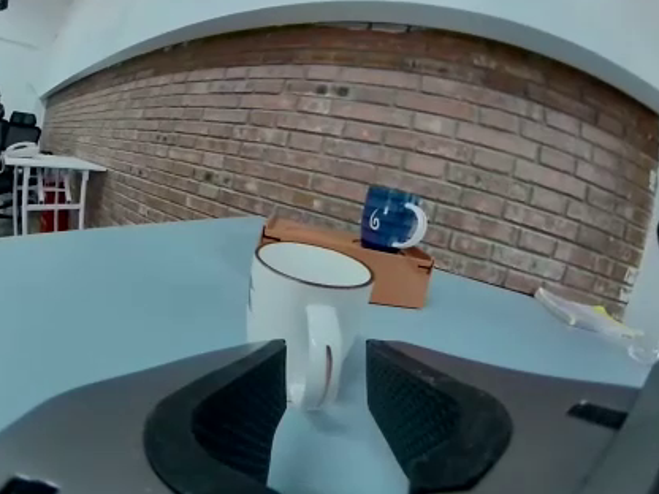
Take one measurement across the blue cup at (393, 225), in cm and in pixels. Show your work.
Physical size ≈ 8.3 cm
Edge pixels: (390, 251), (399, 190)
Apparent size = √((399 - 390)² + (251 - 190)²) = 62 px
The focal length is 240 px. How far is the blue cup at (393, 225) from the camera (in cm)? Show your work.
Depth = focal length · physical size / apparent size = 240 · 8.3 / 62 = 32.1 cm
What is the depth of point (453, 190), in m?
0.582
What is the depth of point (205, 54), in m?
0.818
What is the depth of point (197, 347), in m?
0.165
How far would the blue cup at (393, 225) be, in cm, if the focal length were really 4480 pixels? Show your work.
Depth = focal length · physical size / apparent size = 4480 · 8.3 / 62 = 599.7 cm
